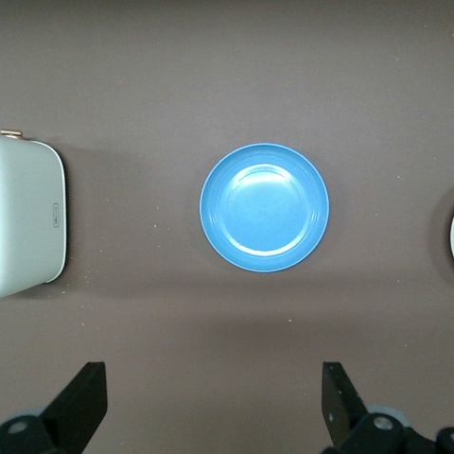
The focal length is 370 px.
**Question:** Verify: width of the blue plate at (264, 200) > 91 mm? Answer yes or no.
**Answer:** Yes.

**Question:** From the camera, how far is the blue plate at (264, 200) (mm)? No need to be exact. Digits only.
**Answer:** 581

